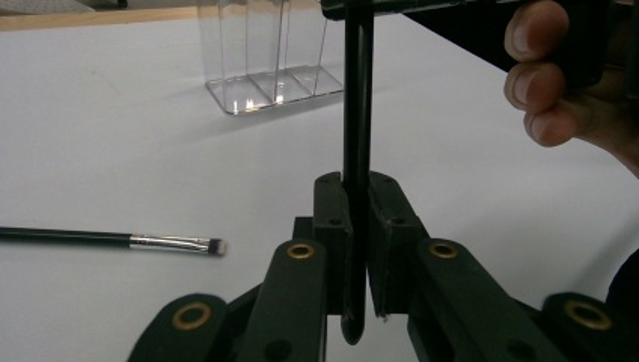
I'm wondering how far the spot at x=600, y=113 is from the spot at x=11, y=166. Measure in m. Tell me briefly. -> Straight-line distance, the spot at x=11, y=166 to the spot at x=600, y=113: 0.312m.
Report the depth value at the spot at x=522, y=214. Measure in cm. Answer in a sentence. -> The distance between the lens and the spot at x=522, y=214 is 24.2cm.
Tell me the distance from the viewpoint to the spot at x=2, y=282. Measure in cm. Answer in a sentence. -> Looking through the camera, the spot at x=2, y=282 is about 15.3cm away.
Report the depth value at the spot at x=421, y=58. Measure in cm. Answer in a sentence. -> Along the camera's viewing axis, the spot at x=421, y=58 is 41.7cm out.
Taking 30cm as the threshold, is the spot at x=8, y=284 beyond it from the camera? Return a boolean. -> false
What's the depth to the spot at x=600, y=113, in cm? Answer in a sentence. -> The camera sees the spot at x=600, y=113 at a depth of 13.1cm.
